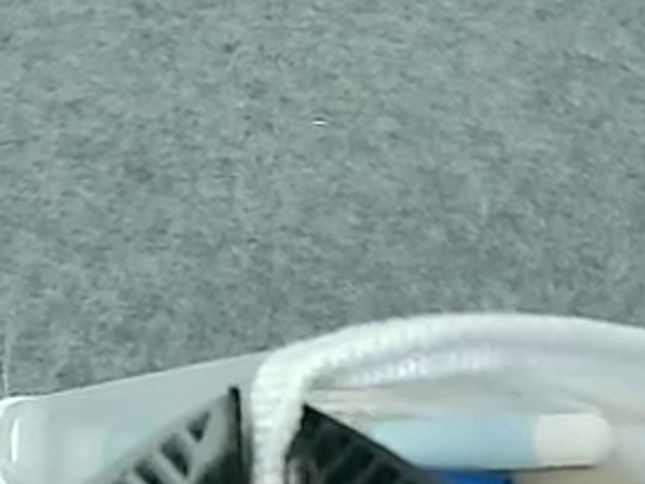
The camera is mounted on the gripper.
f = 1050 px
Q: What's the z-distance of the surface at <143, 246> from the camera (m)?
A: About 0.339 m.
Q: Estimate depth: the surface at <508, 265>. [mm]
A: The surface at <508, 265> sits about 347 mm away.
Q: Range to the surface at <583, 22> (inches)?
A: Roughly 15.7 in.
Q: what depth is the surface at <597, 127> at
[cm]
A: 37.7 cm or so.
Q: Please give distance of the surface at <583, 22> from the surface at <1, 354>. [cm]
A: It comes to 24.1 cm.
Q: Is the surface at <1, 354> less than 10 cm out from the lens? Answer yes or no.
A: no
